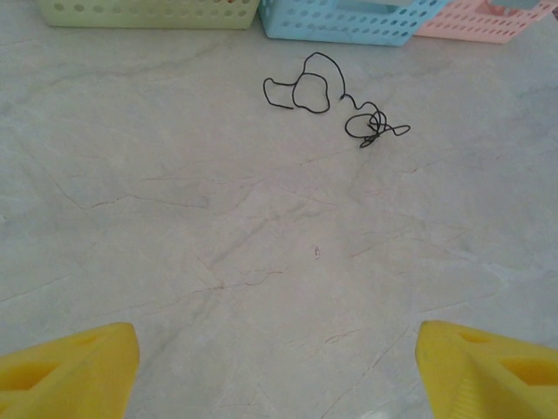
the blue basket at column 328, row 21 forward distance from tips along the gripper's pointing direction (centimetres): 34.5
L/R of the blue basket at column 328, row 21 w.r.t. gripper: right
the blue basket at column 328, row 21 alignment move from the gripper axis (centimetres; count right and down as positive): [5.8, -9.5]
